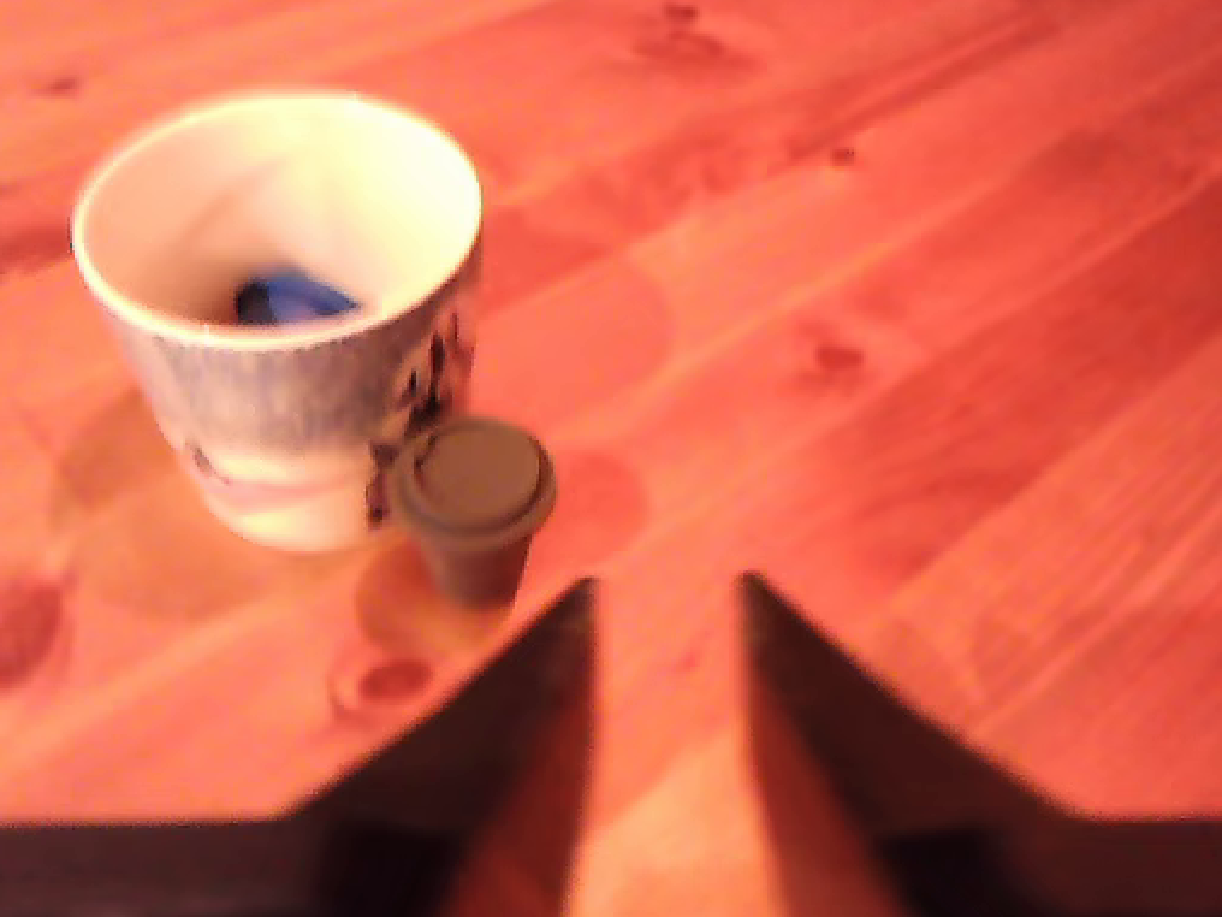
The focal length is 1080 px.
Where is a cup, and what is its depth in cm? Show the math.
Location: (342, 188)
Endpoints: (216, 101), (396, 455)
Size in the image = √((396 - 216)² + (455 - 101)²) = 397 px
Real size ≈ 9.3 cm
Depth = focal length × real size / size in the image = 1080 × 9.3 / 397 = 25.3 cm
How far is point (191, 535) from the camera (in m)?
0.269
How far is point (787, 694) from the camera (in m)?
0.097
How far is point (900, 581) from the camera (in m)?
0.275
